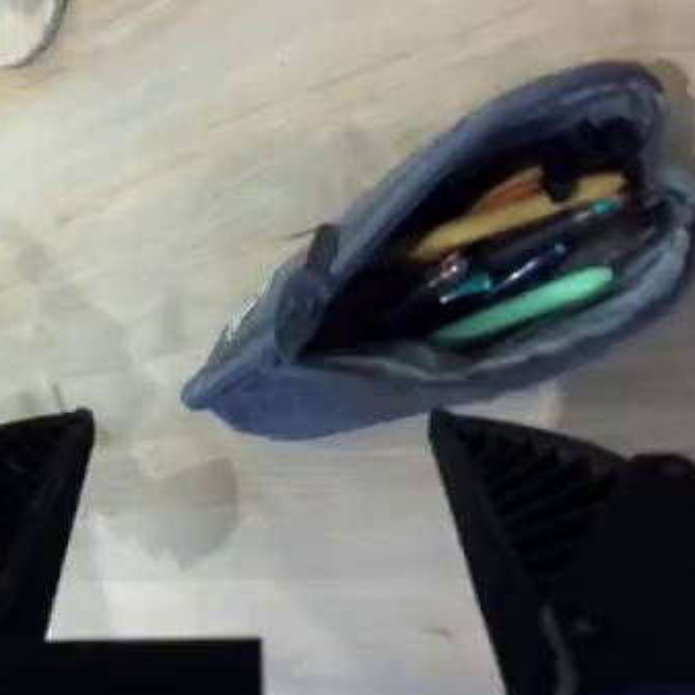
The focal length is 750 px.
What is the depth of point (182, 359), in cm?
44.3
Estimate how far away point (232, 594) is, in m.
0.451
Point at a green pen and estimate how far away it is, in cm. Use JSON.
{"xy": [541, 306], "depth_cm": 28.0}
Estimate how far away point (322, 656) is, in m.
0.422
